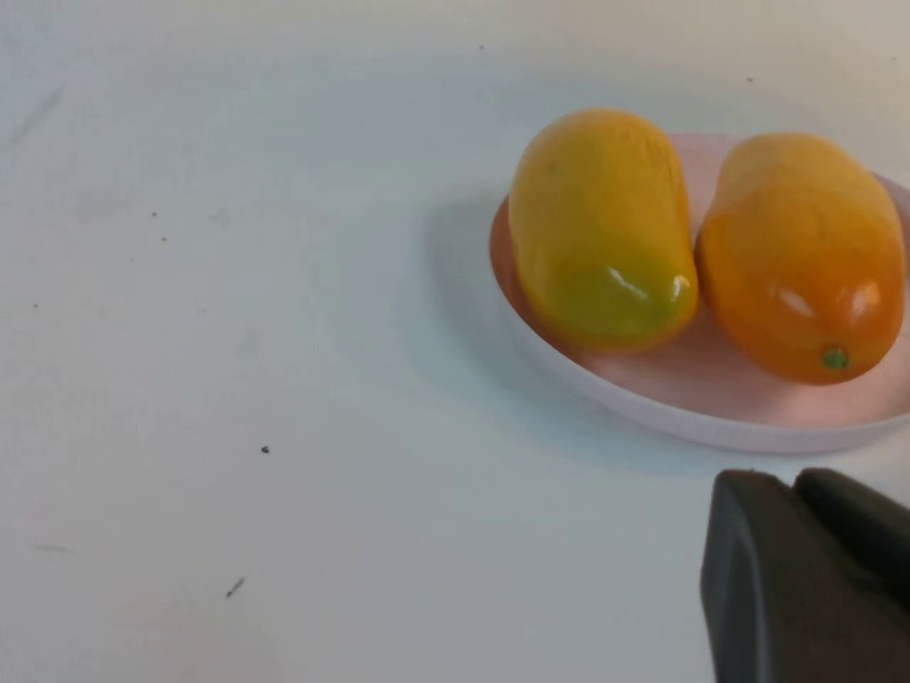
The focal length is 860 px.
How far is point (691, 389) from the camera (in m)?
0.294
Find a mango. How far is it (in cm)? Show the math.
Location: (599, 199)
Endpoints: (512, 241), (689, 220)
Apparent size = √((689 - 512)² + (241 - 220)²) = 178 px
Real size ≈ 6.2 cm
Distance from the camera = focal length · real size / apparent size = 860 · 6.2 / 178 = 30.0 cm
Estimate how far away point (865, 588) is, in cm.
8.2
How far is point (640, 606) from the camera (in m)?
0.238
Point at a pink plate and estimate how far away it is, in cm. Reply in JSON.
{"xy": [693, 390], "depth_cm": 29.4}
